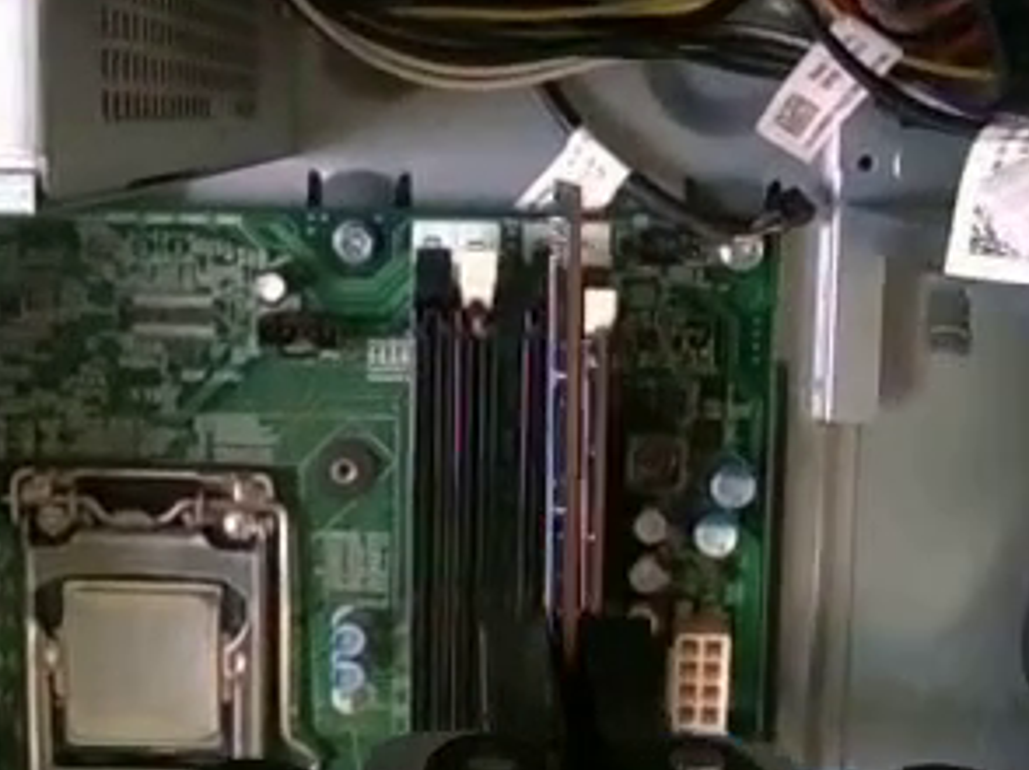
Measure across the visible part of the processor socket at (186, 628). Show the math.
Actual span ≈ 4.9 cm
Opposite edges: (31, 638), (289, 623)
Span in the image = √((289 - 31)² + (638 - 623)²) = 258 px
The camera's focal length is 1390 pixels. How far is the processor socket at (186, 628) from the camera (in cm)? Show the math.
Depth = focal length × actual span / span in the image = 1390 × 4.9 / 258 = 26.4 cm
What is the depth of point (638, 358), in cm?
26.1
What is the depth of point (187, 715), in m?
0.264
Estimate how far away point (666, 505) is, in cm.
25.7
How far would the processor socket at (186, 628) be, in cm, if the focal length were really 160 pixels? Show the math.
Depth = focal length × actual span / span in the image = 160 × 4.9 / 258 = 3.0 cm
